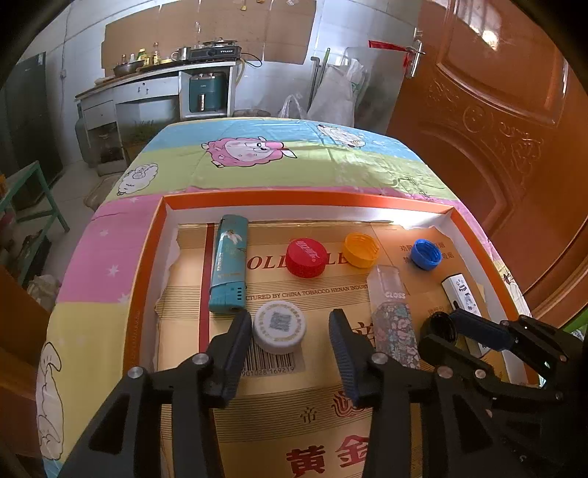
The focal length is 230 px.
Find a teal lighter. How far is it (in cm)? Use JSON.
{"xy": [227, 281], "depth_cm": 13.2}
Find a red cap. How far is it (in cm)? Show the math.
Pixel: (307, 256)
Endpoints: (286, 254), (327, 261)
Apparent span = sqrt((327 - 286)^2 + (261 - 254)^2) = 42 px
Physical span ≈ 3.0 cm
Distance from the camera = focal length * physical span / apparent span = 230 * 3.0 / 42 = 16.4 cm
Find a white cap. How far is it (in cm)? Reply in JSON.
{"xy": [278, 324], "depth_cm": 11.7}
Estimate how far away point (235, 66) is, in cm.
97.4
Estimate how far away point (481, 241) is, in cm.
24.5
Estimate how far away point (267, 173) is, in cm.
25.0
